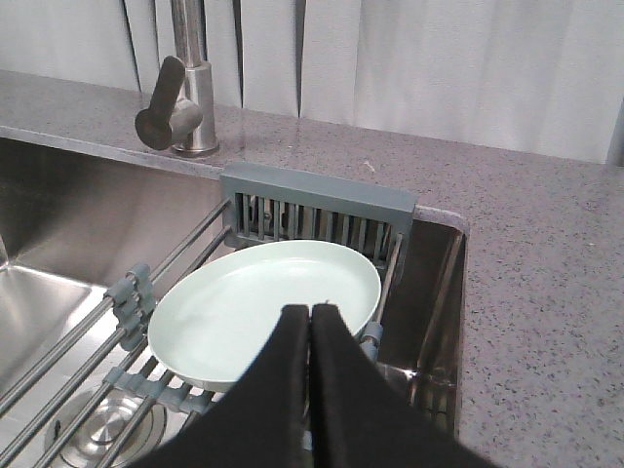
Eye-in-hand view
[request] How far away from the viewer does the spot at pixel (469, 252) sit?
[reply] ~38.5 cm
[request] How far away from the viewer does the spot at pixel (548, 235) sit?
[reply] ~41.0 cm
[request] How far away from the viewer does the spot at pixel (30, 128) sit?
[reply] ~57.3 cm
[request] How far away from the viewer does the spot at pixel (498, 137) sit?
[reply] ~57.1 cm
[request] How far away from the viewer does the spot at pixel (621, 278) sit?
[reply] ~36.1 cm
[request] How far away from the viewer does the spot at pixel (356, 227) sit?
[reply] ~46.1 cm
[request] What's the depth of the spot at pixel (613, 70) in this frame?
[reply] ~49.7 cm
